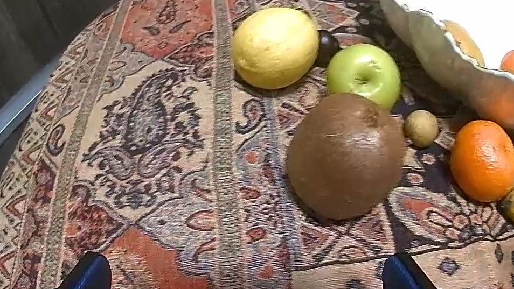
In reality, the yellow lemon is two inches wide.
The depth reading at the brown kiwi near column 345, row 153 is five inches.
